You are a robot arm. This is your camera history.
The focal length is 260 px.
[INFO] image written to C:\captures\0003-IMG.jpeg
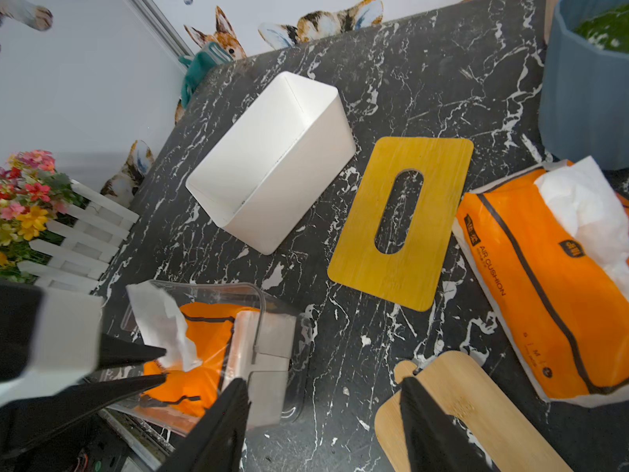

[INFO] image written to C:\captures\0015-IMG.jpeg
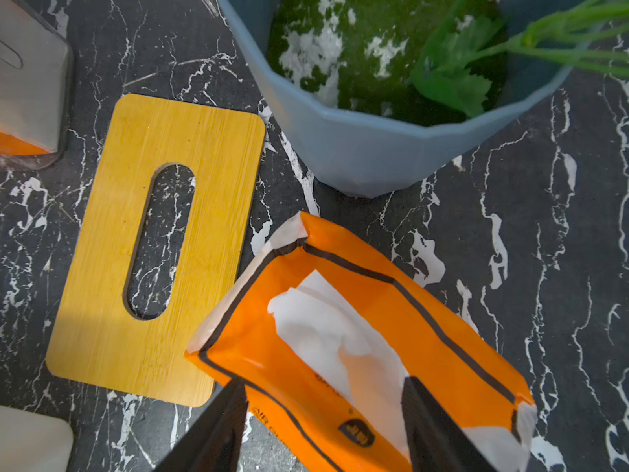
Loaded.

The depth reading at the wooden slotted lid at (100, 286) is 20.5 cm.
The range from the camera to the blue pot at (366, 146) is 9.4 cm.
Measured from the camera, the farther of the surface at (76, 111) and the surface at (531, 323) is the surface at (76, 111).
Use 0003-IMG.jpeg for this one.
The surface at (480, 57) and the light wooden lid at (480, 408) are 41.8 cm apart.
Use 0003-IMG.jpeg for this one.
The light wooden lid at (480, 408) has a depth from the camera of 21.5 cm.
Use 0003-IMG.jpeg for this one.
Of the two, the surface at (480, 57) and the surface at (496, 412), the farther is the surface at (480, 57).
